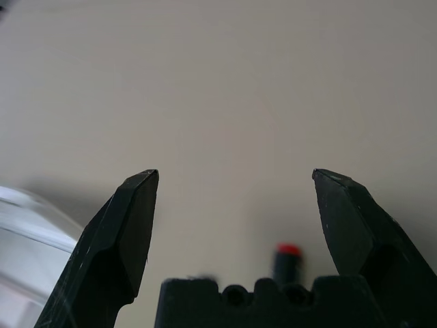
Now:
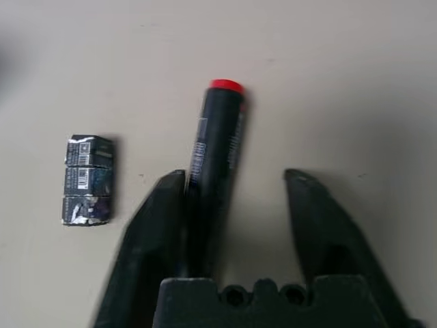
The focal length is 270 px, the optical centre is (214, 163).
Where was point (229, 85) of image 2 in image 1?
[290, 248]
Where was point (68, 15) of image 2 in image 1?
[182, 191]
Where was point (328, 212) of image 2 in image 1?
on the gripper
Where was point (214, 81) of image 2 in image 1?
[279, 245]
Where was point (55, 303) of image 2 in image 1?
out of view
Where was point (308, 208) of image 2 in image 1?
on the gripper
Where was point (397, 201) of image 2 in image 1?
out of view
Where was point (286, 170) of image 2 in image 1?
on the gripper
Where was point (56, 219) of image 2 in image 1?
out of view
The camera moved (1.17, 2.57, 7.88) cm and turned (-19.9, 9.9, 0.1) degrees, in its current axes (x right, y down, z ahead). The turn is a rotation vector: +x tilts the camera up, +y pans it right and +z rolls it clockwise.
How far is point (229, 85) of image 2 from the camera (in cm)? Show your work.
Same point in image 1: (290, 248)
Lens distortion: small
Without the rotation = (290, 248) rotated by (19.9, -9.9, -0.1) degrees = (239, 150)
Shift in y = 150 - 85 = 65 px
Pixels from centre = 150 - 163 = -13 px
Depth = (focal length · move down - pixels from centre · move ahead) / shift = (270 · 2.57 - (-13) · 7.88) / 65 = (693.9 - (-102.44)) / 65 = 796.34 / 65 = 12.3 cm
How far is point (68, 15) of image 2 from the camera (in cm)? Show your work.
Same point in image 1: (182, 191)
Lens distortion: small
Without the rotation = (182, 191) rotated by (19.9, -9.9, -0.1) degrees = (131, 95)
Shift in y = 95 - 15 = 80 px
Pixels from centre = 95 - 163 = -68 px
Depth = (focal length · move down - pixels from centre · move ahead) / shift = (270 · 2.57 - (-68) · 7.88) / 80 = (693.9 - (-535.84)) / 80 = 1229.74 / 80 = 15.4 cm
